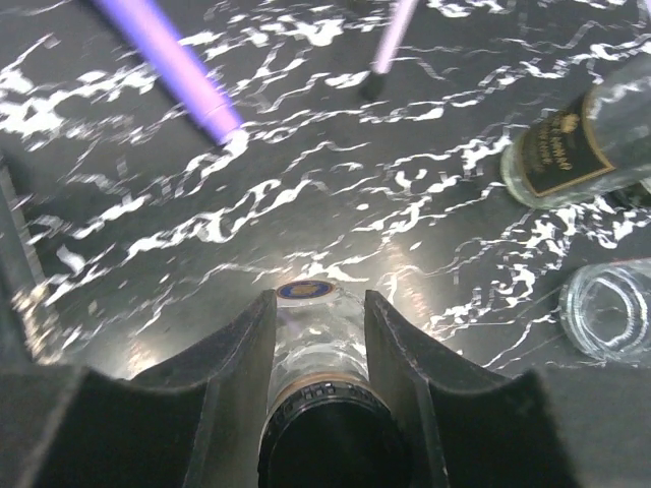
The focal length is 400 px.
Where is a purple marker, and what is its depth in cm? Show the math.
Location: (140, 20)
Edge pixels: (158, 73), (188, 48)
Size in the image = √((188 - 158)² + (73 - 48)²) = 39 px
Real size ≈ 3.1 cm
Depth = focal length × real size / size in the image = 400 × 3.1 / 39 = 31.8 cm
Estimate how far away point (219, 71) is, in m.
0.347
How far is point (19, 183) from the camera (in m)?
0.298
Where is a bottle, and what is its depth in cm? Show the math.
Location: (588, 151)
Edge pixels: (568, 106), (622, 187)
Size in the image = √((622 - 568)² + (187 - 106)²) = 97 px
Real size ≈ 7.7 cm
Depth = focal length × real size / size in the image = 400 × 7.7 / 97 = 31.8 cm
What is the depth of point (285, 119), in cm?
35.4
